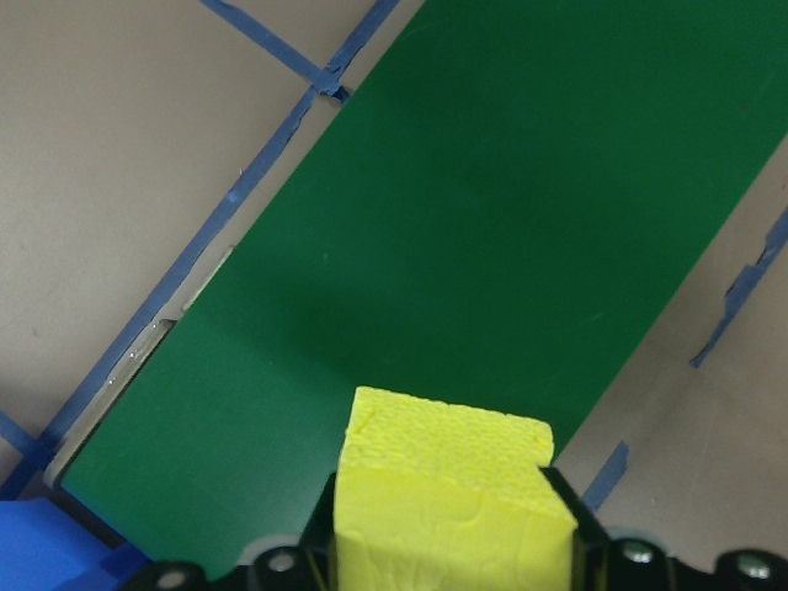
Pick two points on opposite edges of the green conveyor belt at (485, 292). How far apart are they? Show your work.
Real size ≈ 14.7 cm
Edges: (307, 155), (606, 385)
Size in the image = √((606 − 307)² + (385 − 155)²) = 377 px
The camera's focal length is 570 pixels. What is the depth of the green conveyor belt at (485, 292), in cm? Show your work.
Depth = focal length × real size ÷ size in the image = 570 × 14.7 ÷ 377 = 22.2 cm
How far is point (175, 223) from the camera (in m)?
0.304
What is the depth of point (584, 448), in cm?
28.8
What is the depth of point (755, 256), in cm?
29.1
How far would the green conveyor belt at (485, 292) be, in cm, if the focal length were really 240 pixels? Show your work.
Depth = focal length × real size ÷ size in the image = 240 × 14.7 ÷ 377 = 9.4 cm
